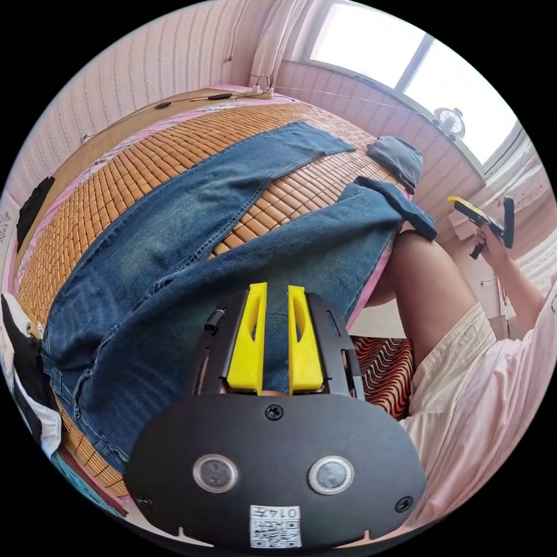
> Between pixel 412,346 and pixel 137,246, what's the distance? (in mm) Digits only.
669
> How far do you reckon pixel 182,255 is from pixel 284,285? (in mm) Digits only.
194
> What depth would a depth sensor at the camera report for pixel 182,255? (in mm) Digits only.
268
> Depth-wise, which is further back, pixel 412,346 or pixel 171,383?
pixel 412,346
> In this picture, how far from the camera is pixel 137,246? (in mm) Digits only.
253
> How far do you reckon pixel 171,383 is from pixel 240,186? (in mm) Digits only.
422
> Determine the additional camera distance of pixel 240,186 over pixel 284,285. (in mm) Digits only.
87
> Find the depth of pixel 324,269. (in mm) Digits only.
291
